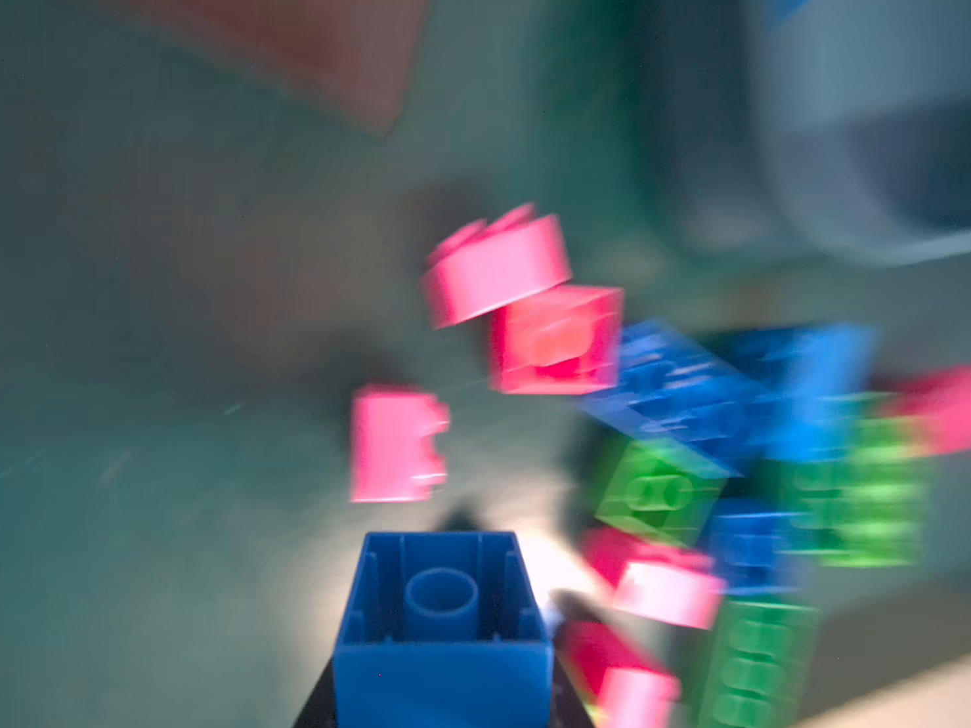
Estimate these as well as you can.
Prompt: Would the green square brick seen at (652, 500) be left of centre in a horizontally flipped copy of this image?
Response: Yes

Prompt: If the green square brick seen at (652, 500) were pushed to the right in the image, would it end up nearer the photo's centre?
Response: No

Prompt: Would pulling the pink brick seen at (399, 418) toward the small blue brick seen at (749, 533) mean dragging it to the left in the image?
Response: No

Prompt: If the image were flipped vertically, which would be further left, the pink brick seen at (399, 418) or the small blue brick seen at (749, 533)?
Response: The pink brick

